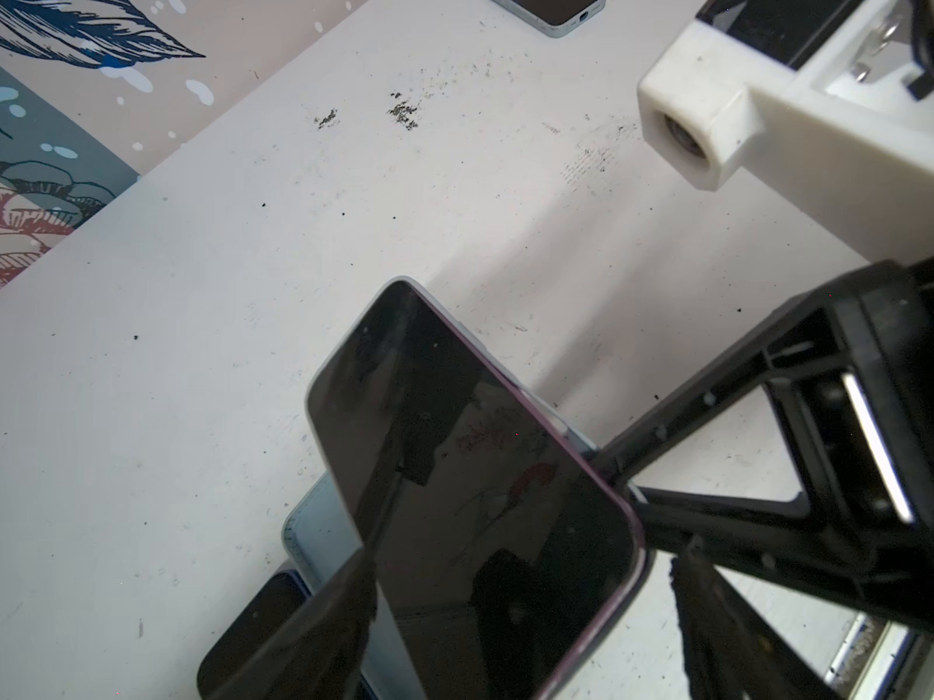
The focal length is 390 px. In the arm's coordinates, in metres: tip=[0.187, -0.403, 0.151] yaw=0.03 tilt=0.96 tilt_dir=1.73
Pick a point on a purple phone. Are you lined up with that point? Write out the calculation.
Purple phone: at (501, 535)
Where the gripper would land if lowered vertically: (530, 567)
Gap right in the picture ≈ -0.009 m
Gap up in the picture ≈ 0.008 m
Picture right, in the arm's axes = (cos(yaw), sin(yaw)) = (cos(0.03), sin(0.03)) = (1.000, 0.030)
Picture up, in the arm's axes = (-sin(yaw), cos(yaw)) = (-0.030, 1.000)
Move = gap right × picture right + gap up × picture up = -0.009 × (1.000, 0.030) + 0.008 × (-0.030, 1.000) = (-0.009, 0.008) m
Target = tip + move = (0.187, -0.403) + (-0.009, 0.008) = (0.178, -0.395) m
Distance to move = √((-0.009)² + 0.008²) = 0.012 m
Lined up (within 0.02 m)? 0.012 < 0.02, so yes
